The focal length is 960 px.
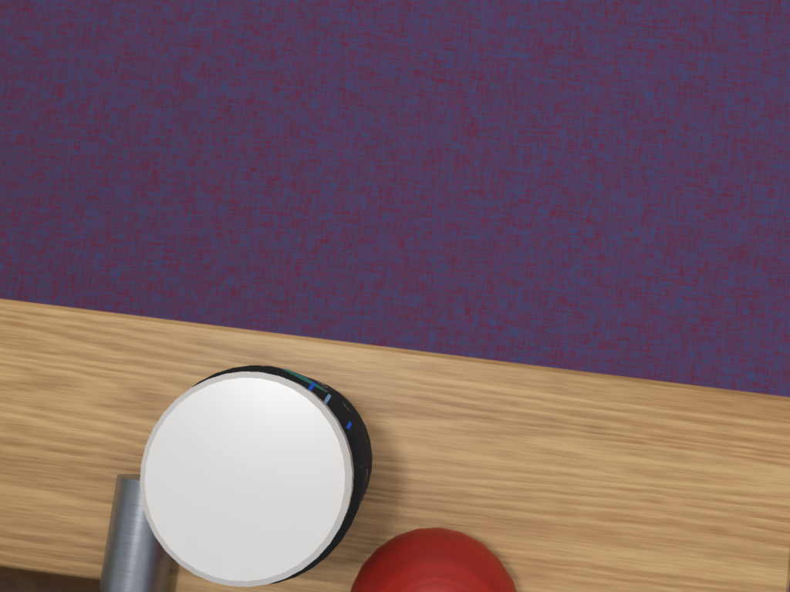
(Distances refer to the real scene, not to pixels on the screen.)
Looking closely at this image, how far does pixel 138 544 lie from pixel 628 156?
0.796m

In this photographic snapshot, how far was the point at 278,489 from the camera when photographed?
11.31 inches

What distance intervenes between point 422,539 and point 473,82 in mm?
772

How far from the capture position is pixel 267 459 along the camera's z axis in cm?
28.8

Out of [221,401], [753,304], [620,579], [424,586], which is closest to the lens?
[221,401]

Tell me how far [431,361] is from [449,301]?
0.617 m

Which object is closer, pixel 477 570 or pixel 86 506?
pixel 477 570

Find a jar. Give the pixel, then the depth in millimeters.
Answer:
(254, 475), 288 millimeters

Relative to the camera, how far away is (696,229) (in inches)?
40.78

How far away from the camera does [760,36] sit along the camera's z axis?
106.1 centimetres

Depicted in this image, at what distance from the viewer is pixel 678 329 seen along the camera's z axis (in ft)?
3.356

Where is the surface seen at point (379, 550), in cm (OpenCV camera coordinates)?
(-0.6, 9.7, 36.7)

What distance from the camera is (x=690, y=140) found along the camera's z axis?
1.048 m

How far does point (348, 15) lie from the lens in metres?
1.067

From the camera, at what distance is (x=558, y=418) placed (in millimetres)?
409

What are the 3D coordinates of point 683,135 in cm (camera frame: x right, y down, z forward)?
(31.5, -17.5, 104.8)

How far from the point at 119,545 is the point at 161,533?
10.4cm
